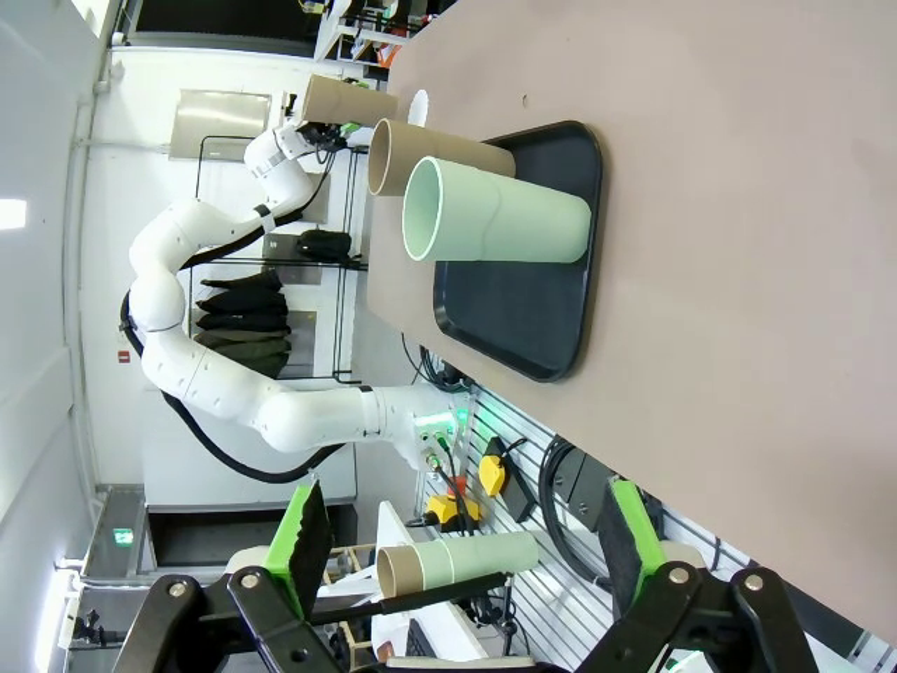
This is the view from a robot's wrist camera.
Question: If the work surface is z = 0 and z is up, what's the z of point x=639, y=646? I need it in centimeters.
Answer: 25.3 centimeters

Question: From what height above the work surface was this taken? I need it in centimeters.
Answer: 31.7 centimeters

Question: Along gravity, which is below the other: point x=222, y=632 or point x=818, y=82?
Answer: point x=818, y=82

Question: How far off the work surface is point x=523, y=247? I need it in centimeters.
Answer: 7.3 centimeters

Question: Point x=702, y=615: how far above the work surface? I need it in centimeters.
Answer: 23.2 centimeters

